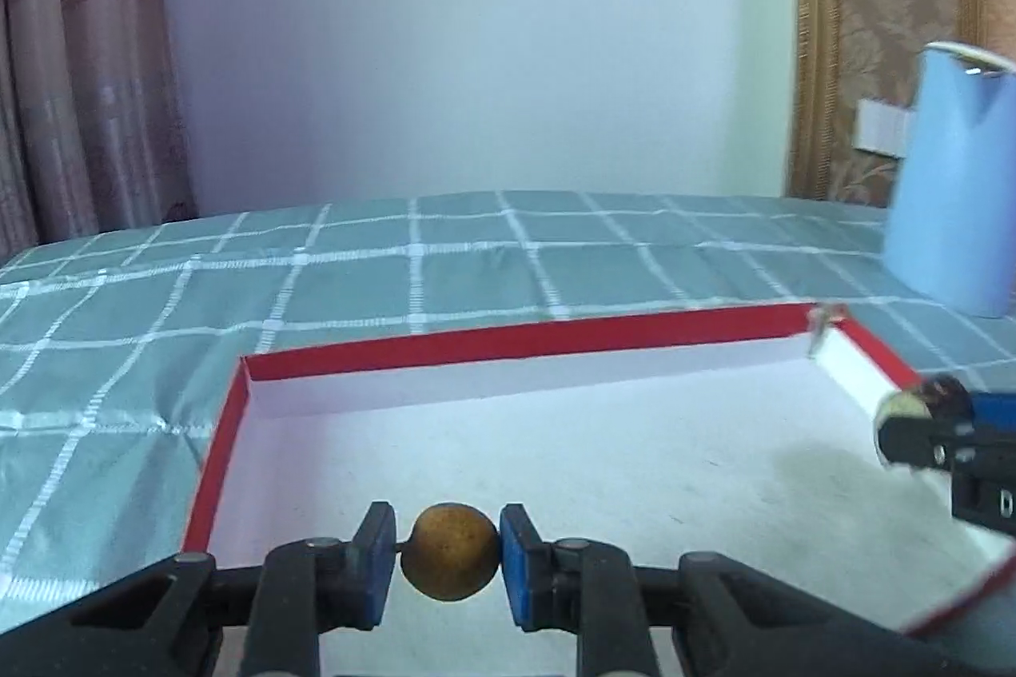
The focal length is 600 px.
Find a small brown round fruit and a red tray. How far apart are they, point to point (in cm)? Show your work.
Small brown round fruit: at (448, 551), depth ≈ 13.7 cm
Red tray: at (531, 338), depth ≈ 28.3 cm
Gap in the image plane ≈ 7.0 cm
Depth gap = 28.3 - 13.7 = 14.6 cm
Distance = √(gap in the image plane² + depth gap²) = √(7.0² + 14.6²) = 16.2 cm
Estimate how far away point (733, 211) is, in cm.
57.4
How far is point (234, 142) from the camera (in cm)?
115.1
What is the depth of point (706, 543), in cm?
20.4
